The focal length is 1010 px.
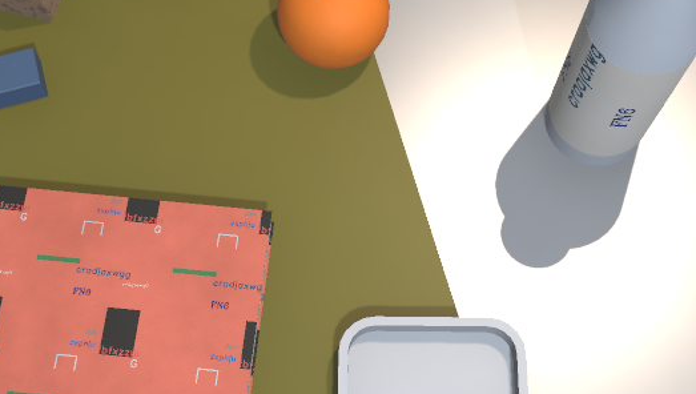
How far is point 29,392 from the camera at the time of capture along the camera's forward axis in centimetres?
55.1

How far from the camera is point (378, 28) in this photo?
607 mm

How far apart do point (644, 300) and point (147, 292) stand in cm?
29.0

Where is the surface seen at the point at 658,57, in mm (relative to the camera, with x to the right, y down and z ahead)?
(153, -68, 497)

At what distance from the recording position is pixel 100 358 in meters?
0.558

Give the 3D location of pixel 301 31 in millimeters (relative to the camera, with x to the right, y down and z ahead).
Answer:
(-28, -98, 600)

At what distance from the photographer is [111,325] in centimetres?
56.5

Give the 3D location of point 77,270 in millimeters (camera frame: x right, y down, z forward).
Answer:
(-155, 42, 576)

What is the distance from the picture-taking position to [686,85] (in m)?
0.643

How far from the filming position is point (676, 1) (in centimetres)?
47.3

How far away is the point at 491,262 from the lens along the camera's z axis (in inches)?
23.60

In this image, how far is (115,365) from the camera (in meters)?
0.556

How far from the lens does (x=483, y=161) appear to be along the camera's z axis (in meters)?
0.623
